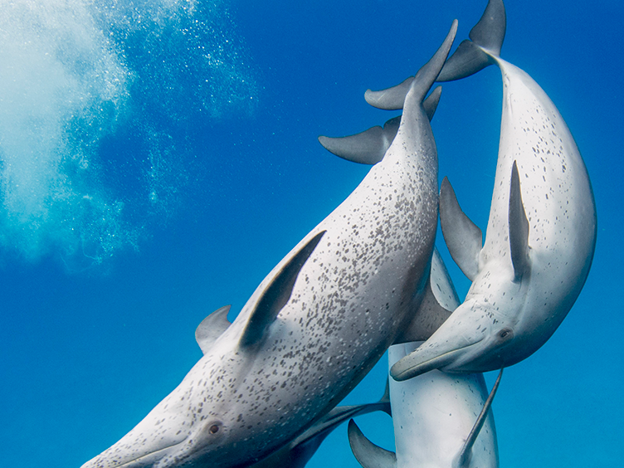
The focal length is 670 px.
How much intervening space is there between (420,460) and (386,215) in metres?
1.59

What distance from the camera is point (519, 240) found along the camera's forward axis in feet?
10.4

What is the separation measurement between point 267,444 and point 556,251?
1837 millimetres

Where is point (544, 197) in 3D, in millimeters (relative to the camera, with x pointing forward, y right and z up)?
(3659, 1303, 201)

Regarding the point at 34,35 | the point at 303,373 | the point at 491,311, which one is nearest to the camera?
the point at 303,373

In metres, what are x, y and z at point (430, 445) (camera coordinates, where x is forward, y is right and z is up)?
(3.73, 0.68, -1.21)

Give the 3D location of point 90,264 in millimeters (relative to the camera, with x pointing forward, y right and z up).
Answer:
(28424, -9179, -1324)

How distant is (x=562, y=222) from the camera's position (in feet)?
11.7

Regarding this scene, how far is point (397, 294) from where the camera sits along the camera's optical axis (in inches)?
113

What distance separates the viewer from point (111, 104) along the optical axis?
1477 inches

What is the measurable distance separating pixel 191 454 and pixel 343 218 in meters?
1.26

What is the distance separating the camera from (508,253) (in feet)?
11.3

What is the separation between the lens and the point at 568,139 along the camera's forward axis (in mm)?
4167

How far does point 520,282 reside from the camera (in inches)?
129

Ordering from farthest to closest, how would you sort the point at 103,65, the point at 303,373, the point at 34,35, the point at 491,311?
1. the point at 103,65
2. the point at 34,35
3. the point at 491,311
4. the point at 303,373

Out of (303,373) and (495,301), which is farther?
(495,301)

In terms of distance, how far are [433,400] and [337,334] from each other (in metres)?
1.38

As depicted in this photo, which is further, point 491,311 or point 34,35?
point 34,35

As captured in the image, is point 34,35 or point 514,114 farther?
point 34,35

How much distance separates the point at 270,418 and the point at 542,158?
2.30m

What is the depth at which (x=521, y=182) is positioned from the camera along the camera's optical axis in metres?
3.74

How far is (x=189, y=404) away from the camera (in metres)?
2.67

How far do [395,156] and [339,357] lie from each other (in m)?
1.24
